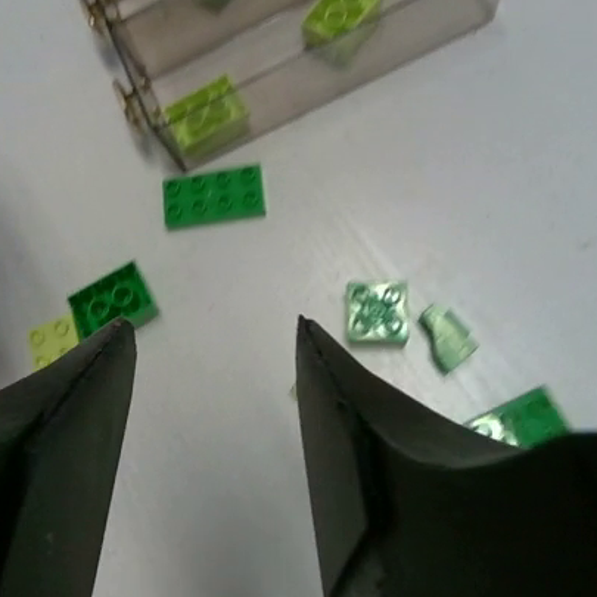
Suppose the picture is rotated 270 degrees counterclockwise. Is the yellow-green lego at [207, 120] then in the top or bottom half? Top
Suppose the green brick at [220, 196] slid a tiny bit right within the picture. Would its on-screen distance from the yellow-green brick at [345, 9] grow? No
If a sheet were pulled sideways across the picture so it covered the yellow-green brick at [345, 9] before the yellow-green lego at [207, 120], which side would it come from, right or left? Right
